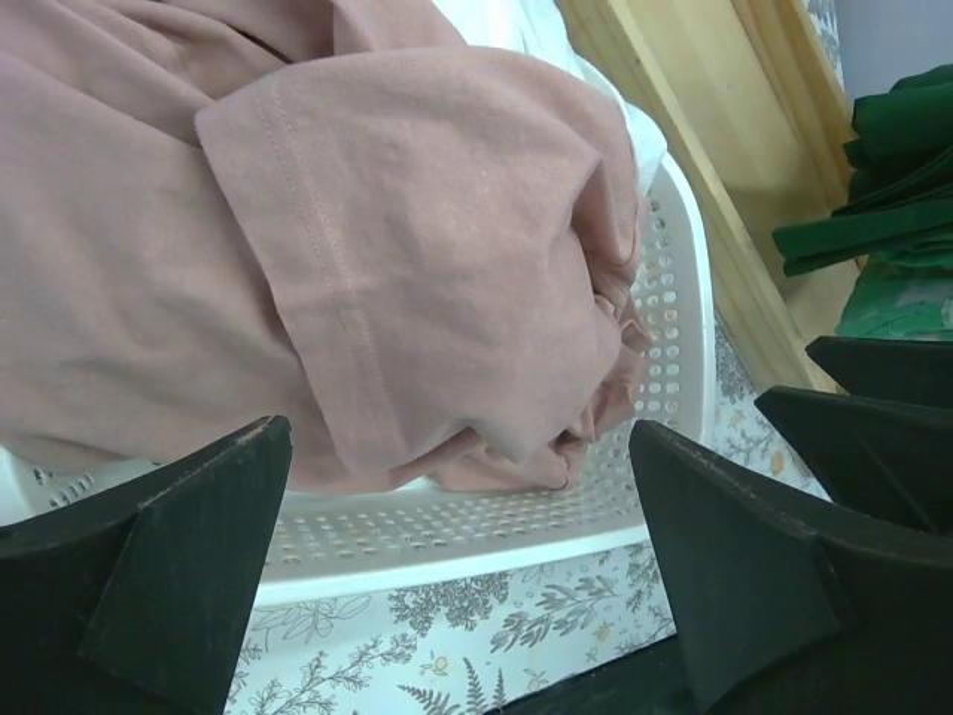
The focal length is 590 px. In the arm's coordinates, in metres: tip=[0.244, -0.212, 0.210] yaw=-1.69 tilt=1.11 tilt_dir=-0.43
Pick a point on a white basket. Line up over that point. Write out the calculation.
White basket: pixel (414, 535)
Going straight down, the gripper lands at: (357, 437)
Offset right in the image ≈ 0.058 m
Offset up in the image ≈ -0.046 m
Image right, in the arm's axes = (cos(yaw), sin(yaw)) = (cos(-1.69), sin(-1.69)) = (-0.119, -0.993)
Image up, in the arm's axes = (-sin(yaw), cos(yaw)) = (0.993, -0.119)
Move = offset right * image right + offset up * image up = 0.058 * (-0.119, -0.993) + (-0.046) * (0.993, -0.119) = (-0.053, -0.052) m
Target = tip + move = (0.244, -0.212) + (-0.053, -0.052) = (0.191, -0.264) m
Distance to move = sqrt((-0.053)^2 + (-0.052)^2) = 0.074 m
Lined up before the move (within 0.02 m)? 0.074 >= 0.02, so no
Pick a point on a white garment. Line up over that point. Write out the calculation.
White garment: pixel (521, 26)
Going straight down, the gripper lands at: (357, 437)
Offset right in the image ≈ 0.055 m
Offset up in the image ≈ 0.169 m
Image right, in the arm's axes = (cos(yaw), sin(yaw)) = (cos(-1.69), sin(-1.69)) = (-0.119, -0.993)
Image up, in the arm's axes = (-sin(yaw), cos(yaw)) = (0.993, -0.119)
Move = offset right * image right + offset up * image up = 0.055 * (-0.119, -0.993) + 0.169 * (0.993, -0.119) = (0.161, -0.075) m
Target = tip + move = (0.244, -0.212) + (0.161, -0.075) = (0.405, -0.287) m
Distance to move = sqrt(0.161^2 + (-0.075)^2) = 0.178 m
Lined up before the move (within 0.02 m)? 0.178 >= 0.02, so no
